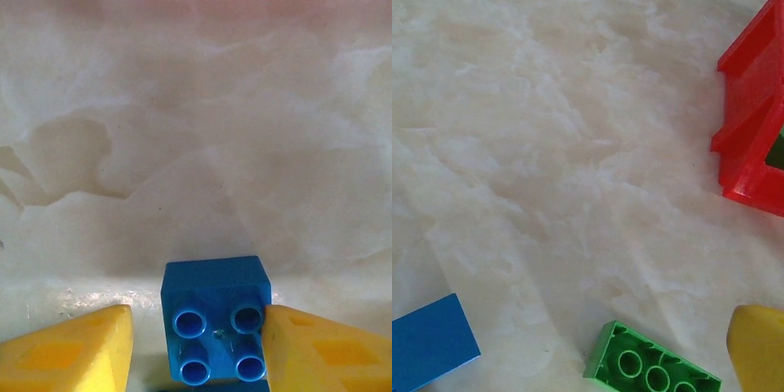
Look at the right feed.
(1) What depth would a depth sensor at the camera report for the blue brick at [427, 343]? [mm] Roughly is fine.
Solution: Approx. 163 mm
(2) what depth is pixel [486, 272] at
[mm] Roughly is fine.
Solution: Approx. 215 mm
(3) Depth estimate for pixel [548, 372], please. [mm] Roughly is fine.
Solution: Approx. 203 mm
